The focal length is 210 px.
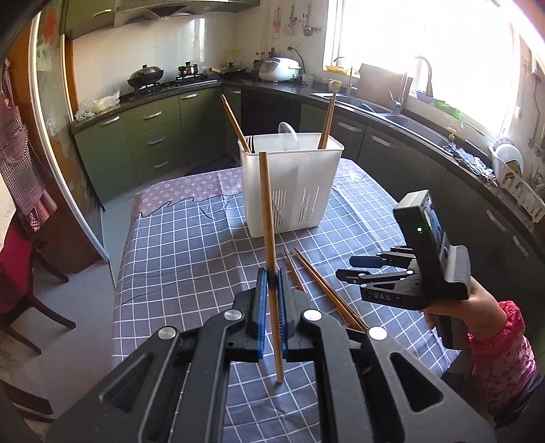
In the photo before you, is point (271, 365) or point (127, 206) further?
point (127, 206)

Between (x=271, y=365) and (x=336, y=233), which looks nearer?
(x=271, y=365)

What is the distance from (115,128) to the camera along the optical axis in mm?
1107

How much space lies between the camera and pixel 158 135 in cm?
139.7

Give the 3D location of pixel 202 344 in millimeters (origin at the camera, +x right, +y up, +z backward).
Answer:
(-24, -42, -61)

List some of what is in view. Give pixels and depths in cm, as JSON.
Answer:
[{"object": "checked tablecloth", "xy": [191, 252], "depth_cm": 32.9}, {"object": "white spoon", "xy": [288, 131], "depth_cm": 29.5}, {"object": "rice cooker", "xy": [280, 69], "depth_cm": 128.4}, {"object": "white utensil holder", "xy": [290, 184], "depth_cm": 29.1}, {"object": "single wooden chopstick", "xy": [266, 211], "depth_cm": 12.4}]

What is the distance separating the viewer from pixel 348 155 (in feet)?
3.102

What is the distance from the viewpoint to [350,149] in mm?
922

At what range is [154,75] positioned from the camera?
3.839 ft

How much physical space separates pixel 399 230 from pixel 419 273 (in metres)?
0.234

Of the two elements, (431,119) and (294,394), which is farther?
(431,119)

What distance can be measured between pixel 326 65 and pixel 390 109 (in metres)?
0.667

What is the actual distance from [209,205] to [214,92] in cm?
152.6

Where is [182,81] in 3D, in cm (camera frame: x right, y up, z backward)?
(-77.6, 125.3, -141.8)

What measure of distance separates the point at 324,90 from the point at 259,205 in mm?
1352

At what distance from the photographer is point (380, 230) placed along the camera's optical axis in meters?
0.383

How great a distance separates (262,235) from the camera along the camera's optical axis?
35.8cm

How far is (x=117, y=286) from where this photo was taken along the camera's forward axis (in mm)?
278
